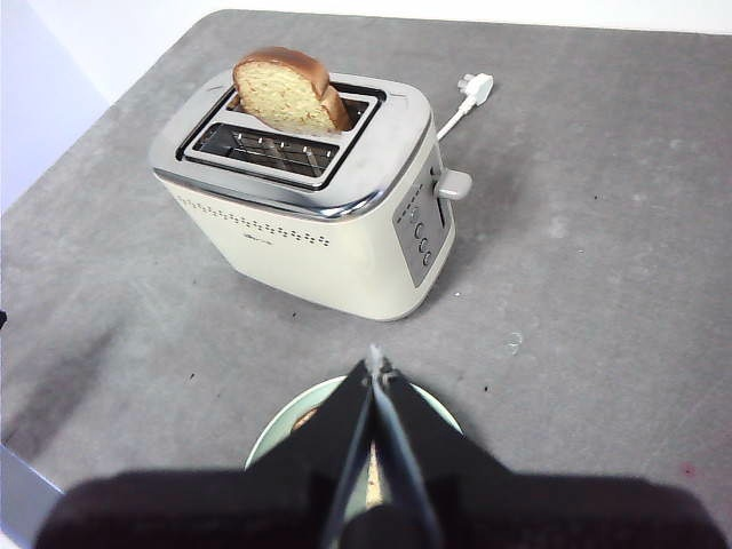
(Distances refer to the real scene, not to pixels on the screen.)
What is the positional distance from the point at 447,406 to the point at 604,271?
7.86 inches

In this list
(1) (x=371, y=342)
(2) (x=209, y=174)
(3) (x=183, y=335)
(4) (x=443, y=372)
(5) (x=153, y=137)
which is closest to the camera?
(2) (x=209, y=174)

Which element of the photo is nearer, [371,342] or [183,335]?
[371,342]

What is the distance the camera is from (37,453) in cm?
53.6

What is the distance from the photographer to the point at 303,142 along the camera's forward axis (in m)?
0.44

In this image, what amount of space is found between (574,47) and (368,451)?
719 millimetres

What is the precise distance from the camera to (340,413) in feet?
0.32

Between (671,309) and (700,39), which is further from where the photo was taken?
(700,39)

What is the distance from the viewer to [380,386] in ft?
0.37

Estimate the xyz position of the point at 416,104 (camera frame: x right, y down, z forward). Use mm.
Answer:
(34, -139, 426)

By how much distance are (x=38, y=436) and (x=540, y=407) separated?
51.3cm

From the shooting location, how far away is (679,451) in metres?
0.40

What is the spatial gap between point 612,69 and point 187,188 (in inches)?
21.00

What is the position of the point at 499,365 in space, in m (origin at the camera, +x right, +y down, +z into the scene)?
(0.113, 0.084, 0.470)

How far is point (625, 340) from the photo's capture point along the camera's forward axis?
0.45 m

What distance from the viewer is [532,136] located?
0.62 m

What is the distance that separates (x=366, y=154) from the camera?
1.319 feet
